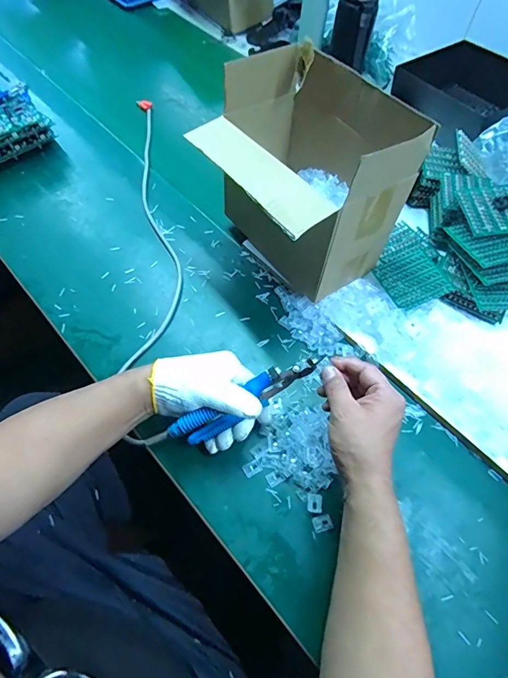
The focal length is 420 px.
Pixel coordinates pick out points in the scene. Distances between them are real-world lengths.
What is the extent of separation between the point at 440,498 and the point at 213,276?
42.7 centimetres

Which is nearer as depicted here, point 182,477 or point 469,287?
point 182,477

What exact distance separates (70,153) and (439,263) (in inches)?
26.34

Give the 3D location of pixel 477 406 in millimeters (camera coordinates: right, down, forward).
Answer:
(275, 83, 523)

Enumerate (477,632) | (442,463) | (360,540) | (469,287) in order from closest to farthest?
(360,540) < (477,632) < (442,463) < (469,287)

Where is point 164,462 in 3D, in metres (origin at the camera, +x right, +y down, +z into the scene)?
(-0.104, 0.144, 0.496)

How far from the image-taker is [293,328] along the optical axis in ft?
1.977

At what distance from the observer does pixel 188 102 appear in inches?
35.26

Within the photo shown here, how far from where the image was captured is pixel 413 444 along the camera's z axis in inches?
20.77

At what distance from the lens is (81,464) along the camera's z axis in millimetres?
449

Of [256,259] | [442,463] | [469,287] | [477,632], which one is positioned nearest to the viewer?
[477,632]

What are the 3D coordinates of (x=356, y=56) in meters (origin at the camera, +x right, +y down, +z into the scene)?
(0.199, -0.549, 0.827)

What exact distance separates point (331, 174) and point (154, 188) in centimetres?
31.4

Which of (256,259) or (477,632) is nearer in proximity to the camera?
(477,632)

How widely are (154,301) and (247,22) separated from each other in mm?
833

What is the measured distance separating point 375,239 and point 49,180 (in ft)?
1.871

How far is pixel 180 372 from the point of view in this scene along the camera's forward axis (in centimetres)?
47.2

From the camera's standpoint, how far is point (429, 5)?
2.998 ft

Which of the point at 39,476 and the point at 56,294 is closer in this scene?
the point at 39,476

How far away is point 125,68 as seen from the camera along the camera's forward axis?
4.046 feet

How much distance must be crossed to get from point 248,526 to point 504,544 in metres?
0.287

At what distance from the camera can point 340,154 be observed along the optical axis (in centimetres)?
59.1

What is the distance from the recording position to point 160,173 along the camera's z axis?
776 mm
